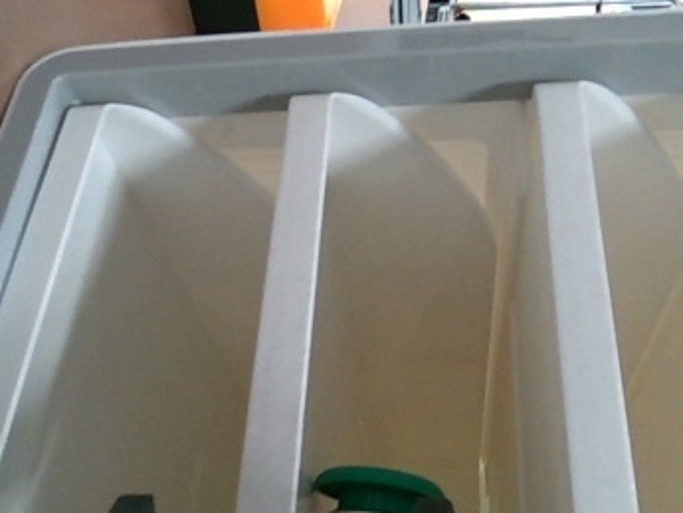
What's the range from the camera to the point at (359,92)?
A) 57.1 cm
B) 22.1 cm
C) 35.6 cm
B) 22.1 cm
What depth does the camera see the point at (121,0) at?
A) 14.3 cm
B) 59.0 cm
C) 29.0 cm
C) 29.0 cm
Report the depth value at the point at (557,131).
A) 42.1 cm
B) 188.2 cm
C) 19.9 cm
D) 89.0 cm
C) 19.9 cm
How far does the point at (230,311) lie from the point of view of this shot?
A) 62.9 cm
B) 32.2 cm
B) 32.2 cm
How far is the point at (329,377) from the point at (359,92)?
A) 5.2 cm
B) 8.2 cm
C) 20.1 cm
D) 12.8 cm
B) 8.2 cm
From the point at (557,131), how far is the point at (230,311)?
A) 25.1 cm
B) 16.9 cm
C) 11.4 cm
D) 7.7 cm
B) 16.9 cm
